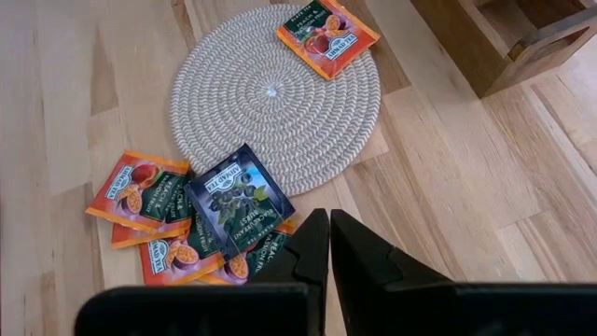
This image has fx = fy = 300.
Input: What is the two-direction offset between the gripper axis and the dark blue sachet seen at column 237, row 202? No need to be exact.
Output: 6 cm left, 6 cm down
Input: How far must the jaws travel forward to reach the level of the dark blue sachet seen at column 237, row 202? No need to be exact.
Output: approximately 12 cm
